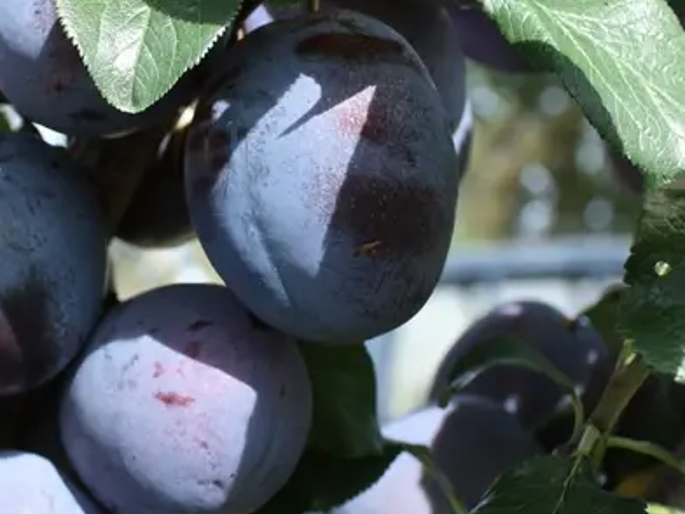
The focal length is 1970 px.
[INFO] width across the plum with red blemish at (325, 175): 4.6 centimetres
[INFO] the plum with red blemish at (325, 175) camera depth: 33.6 centimetres
